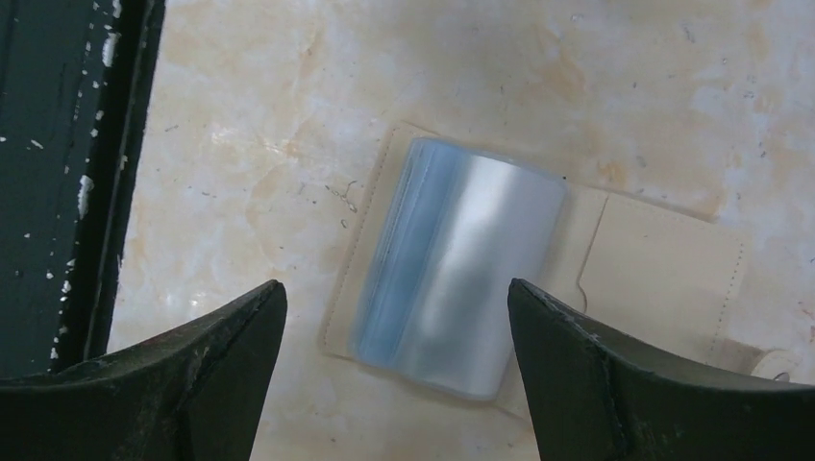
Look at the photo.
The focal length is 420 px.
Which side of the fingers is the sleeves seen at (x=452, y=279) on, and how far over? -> right 23 millimeters
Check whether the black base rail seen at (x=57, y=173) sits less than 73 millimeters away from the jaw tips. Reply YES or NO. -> NO
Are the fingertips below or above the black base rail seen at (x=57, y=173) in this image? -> below
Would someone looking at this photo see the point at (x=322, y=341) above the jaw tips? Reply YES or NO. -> NO
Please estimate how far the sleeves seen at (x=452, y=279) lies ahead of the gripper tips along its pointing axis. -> 18 millimeters
